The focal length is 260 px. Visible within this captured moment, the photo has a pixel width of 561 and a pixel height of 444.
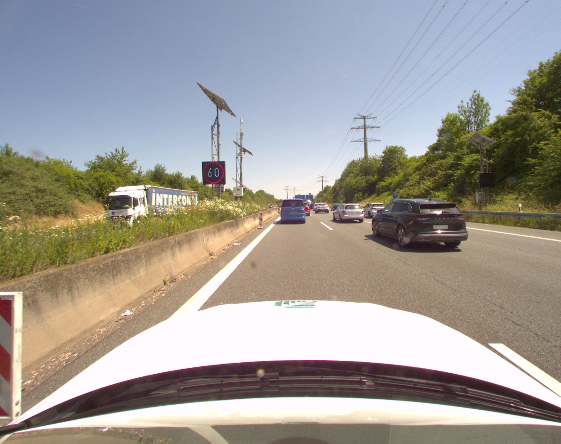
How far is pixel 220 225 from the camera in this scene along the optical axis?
9.55m

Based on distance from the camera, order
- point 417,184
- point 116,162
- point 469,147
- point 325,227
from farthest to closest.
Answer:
point 116,162 > point 417,184 > point 469,147 > point 325,227

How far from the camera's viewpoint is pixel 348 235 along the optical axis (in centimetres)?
1193

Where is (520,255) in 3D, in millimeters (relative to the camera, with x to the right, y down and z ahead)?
(6490, 878, 6820)

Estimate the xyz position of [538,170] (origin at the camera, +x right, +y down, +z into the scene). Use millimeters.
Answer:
(17368, -3407, 16484)

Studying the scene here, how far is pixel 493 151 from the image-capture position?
2371 centimetres

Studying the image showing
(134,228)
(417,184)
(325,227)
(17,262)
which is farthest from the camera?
(417,184)

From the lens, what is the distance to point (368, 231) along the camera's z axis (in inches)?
528

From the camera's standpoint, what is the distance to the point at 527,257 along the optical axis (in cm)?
650

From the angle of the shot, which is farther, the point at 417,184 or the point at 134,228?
the point at 417,184

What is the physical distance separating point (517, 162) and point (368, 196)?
43.6 meters

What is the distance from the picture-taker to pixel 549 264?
5.71m

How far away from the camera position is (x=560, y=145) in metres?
15.4

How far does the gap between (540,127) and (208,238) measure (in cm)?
2670

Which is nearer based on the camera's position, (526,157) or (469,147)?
(526,157)

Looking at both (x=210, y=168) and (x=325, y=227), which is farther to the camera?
(x=325, y=227)

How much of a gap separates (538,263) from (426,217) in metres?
2.60

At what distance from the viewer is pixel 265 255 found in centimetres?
775

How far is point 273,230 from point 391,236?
683cm

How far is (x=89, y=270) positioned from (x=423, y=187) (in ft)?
119

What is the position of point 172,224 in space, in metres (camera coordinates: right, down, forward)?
(-2.71, 0.04, 6.74)

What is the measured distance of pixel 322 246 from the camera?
895cm

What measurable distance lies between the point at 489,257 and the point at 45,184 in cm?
3834
